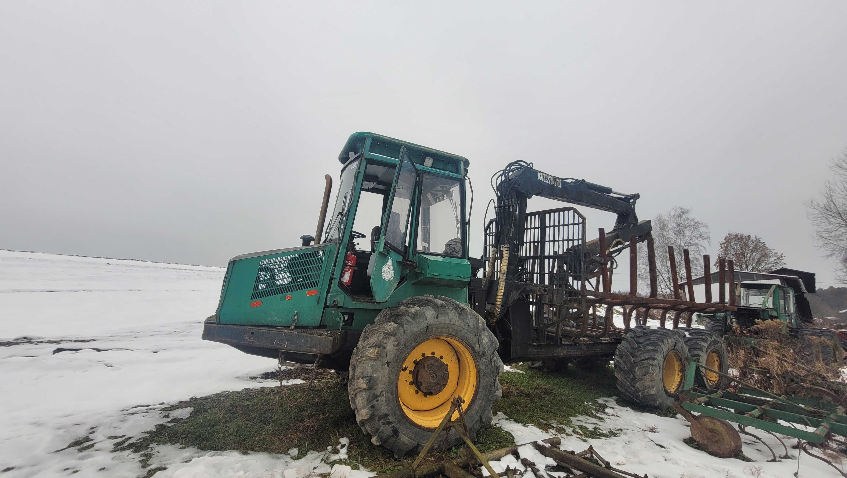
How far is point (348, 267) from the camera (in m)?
3.732
